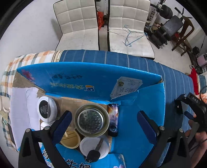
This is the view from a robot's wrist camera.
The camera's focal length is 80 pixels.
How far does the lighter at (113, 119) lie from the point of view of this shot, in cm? 17.1 centimeters
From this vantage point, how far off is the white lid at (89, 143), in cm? 14.1 centimeters
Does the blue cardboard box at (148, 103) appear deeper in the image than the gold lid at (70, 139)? nope
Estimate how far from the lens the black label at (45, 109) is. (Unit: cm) 16.7 centimeters
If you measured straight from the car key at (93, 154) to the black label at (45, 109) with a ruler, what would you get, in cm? 16.5 centimeters
